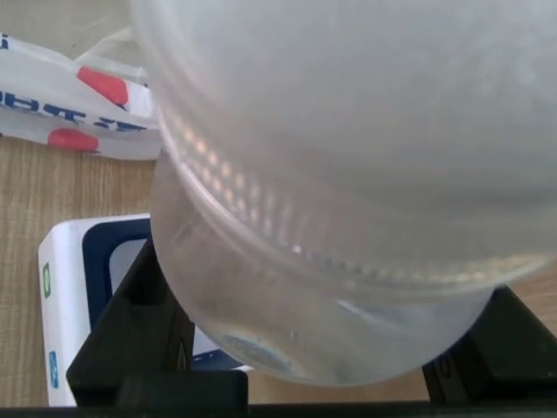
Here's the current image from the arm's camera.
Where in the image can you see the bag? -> <17, 80>
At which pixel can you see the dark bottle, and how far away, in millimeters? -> The camera can't see the dark bottle from here.
